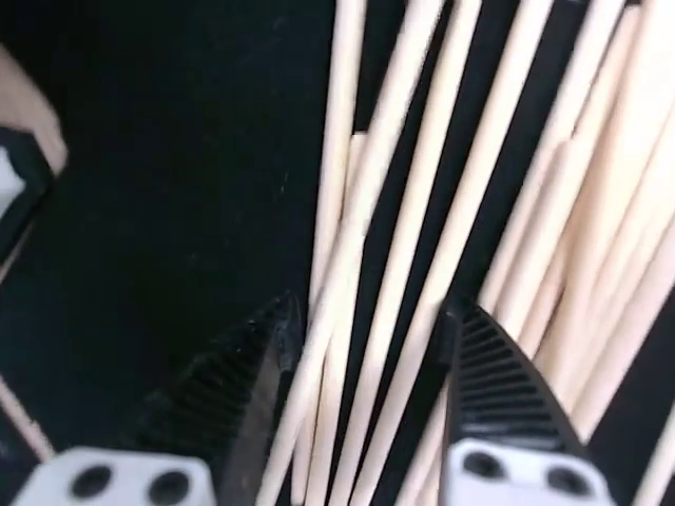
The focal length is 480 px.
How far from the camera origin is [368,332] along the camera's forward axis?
5.02 inches

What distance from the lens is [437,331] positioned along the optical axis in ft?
0.41

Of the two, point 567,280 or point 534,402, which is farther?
point 567,280

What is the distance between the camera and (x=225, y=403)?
0.09 meters

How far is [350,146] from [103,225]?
2.47 inches

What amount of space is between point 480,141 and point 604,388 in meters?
0.08

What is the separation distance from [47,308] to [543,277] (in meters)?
0.13

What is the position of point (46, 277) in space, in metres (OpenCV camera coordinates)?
(-0.072, 0.008, 0.123)

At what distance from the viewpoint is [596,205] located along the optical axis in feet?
0.36

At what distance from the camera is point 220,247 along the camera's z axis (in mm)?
119

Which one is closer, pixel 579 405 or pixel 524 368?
pixel 524 368

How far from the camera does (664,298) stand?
0.12 metres

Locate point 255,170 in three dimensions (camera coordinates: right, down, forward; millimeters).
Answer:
(-18, -18, 112)

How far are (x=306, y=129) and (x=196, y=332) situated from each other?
61 mm

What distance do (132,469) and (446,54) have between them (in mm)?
96

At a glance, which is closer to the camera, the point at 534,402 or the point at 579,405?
the point at 534,402

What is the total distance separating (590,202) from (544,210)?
0.01m

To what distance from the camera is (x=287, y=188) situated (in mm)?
113

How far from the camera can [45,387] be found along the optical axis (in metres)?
0.14

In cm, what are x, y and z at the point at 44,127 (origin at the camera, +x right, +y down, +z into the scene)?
(-6.5, -2.7, 10.9)

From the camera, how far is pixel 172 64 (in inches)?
4.07
